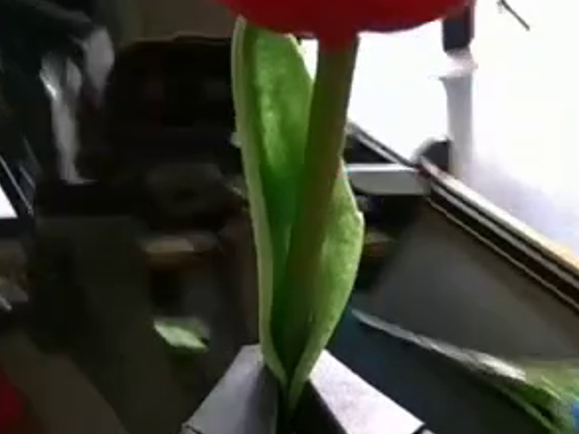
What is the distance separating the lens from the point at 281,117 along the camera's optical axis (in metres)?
0.095

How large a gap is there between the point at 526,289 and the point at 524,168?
1631 mm

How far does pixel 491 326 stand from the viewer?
2.017ft

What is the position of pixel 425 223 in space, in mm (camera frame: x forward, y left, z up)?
(747, -153, -9)

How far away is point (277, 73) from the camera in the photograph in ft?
0.312

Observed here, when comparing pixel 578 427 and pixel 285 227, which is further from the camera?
pixel 578 427

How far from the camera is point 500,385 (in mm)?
558

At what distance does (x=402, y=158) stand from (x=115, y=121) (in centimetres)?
64.0

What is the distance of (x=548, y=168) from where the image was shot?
84.52 inches

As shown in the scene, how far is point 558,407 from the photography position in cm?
51.6

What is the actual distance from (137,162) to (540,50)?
2847mm

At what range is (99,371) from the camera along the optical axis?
7.21 inches

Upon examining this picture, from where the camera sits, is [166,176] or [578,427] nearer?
[166,176]

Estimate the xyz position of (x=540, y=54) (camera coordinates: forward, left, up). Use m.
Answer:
(2.730, -1.001, 0.649)

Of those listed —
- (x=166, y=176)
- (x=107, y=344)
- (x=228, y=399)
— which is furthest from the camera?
(x=166, y=176)

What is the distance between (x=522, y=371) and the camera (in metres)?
0.562

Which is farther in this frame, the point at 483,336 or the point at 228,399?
the point at 483,336

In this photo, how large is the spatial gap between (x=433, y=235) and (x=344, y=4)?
2.214 feet

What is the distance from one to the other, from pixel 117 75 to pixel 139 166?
0.030 m

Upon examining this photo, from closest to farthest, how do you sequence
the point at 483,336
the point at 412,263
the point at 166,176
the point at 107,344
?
the point at 107,344 < the point at 166,176 < the point at 483,336 < the point at 412,263

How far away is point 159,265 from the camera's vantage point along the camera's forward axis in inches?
7.86

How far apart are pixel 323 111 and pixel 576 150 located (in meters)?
2.313

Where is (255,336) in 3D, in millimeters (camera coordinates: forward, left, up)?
(190, 10, -36)
